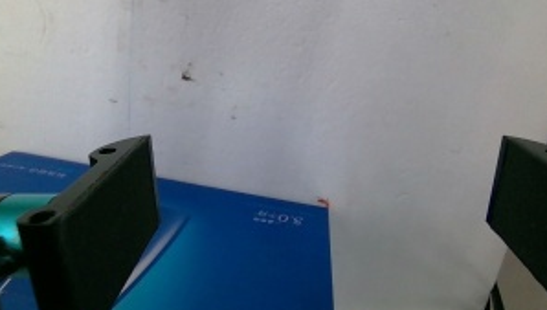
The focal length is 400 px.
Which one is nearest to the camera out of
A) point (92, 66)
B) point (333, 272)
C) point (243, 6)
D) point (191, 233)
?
point (191, 233)

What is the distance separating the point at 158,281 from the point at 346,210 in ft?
0.508

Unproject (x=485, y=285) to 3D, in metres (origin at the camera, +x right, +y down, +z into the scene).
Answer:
(0.171, 0.105, 0.315)

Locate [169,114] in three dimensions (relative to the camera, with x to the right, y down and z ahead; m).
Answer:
(-0.075, -0.029, 0.291)

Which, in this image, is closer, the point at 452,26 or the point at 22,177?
the point at 452,26

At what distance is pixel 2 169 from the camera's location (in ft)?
0.917

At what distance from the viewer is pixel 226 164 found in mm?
300

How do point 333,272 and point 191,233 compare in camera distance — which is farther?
point 333,272

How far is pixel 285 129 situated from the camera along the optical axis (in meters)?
0.286

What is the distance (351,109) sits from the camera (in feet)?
0.909

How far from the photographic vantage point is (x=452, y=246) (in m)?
0.306

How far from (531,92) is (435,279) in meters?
0.159

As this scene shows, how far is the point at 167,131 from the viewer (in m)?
0.295

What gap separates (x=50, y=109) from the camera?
0.977ft

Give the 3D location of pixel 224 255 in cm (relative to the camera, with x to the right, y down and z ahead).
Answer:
(-2.7, 5.6, 22.4)

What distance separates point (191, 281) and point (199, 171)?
11.6 centimetres

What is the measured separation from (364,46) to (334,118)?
5.3 cm

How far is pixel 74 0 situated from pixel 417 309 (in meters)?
0.348

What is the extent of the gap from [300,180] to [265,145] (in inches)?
1.47

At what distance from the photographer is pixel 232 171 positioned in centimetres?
30.1

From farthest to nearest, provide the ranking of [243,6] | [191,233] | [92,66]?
[92,66], [243,6], [191,233]

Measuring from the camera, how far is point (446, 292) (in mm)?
320
